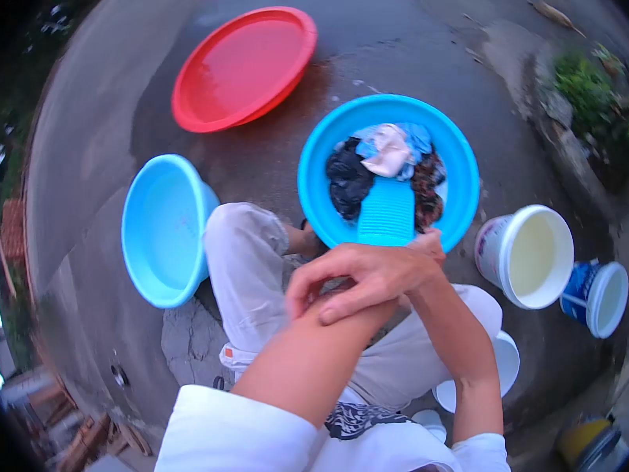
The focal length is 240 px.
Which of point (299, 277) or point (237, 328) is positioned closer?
point (299, 277)

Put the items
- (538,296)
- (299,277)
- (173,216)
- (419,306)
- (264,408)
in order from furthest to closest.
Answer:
(173,216) → (538,296) → (419,306) → (299,277) → (264,408)

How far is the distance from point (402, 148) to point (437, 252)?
33.9 centimetres

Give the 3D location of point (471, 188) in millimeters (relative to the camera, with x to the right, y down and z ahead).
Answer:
(416, -128, 537)

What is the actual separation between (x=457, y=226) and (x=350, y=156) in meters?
0.367

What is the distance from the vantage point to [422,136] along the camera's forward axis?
24.18 inches

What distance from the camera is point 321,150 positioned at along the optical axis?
2.206ft

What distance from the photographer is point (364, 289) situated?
7.95 inches

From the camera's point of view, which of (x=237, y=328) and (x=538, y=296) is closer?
(x=237, y=328)

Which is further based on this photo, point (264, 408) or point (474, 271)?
point (474, 271)

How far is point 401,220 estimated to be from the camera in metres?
0.634

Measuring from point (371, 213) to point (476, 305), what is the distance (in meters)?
0.404

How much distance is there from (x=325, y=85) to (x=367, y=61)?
0.626 ft

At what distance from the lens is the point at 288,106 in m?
0.837

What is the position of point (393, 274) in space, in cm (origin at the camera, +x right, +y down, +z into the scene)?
(6.9, 3.4, 20.3)

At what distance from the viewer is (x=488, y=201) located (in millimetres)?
652

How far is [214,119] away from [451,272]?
0.968 meters

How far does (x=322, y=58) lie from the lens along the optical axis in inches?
29.92

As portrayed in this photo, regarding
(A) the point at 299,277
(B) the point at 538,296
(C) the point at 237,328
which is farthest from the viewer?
(B) the point at 538,296

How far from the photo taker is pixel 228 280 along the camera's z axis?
390 mm

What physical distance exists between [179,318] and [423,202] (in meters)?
1.085

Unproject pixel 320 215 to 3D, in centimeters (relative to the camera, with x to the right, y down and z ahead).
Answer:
(1.5, -5.5, 65.7)

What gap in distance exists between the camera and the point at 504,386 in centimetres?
41.3
